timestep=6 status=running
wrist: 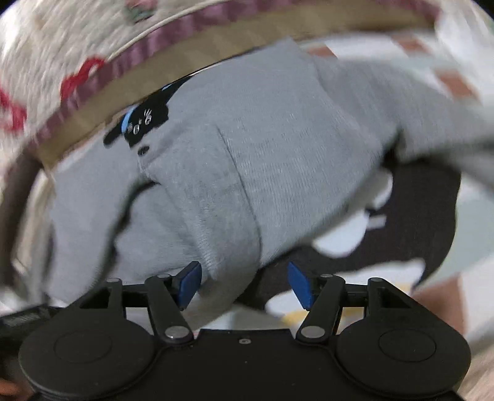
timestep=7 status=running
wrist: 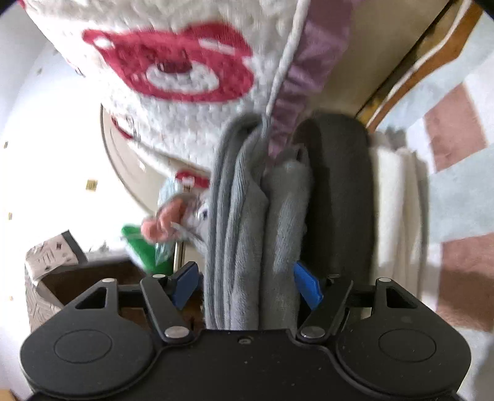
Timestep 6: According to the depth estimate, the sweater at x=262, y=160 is 22 cm from the camera.
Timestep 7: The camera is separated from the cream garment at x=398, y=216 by 17 cm.
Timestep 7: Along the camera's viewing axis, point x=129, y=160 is 105 cm out.
